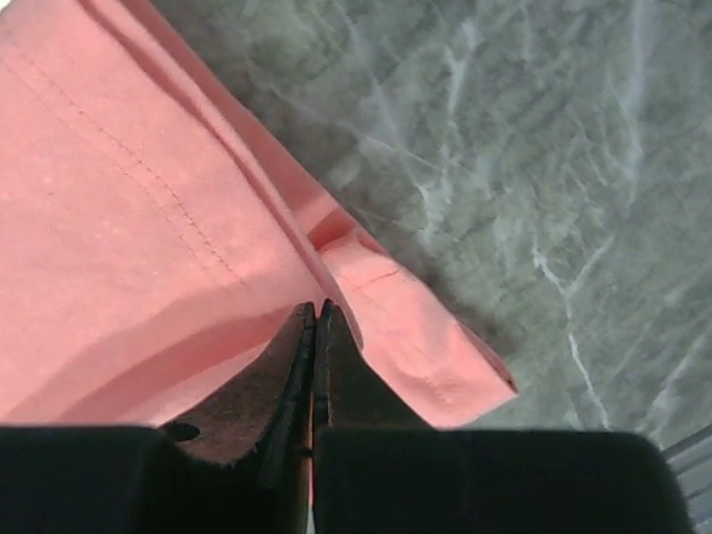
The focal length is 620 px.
### Can you tell how far point (309, 350) is from the camera? Answer in centimeters.
11.3 cm

### Can you tell how far point (544, 277) is from the camera? Answer in centimeters.
22.8 cm

### Can you tell how far point (194, 252) is from the camera? Answer in centimeters.
17.7 cm

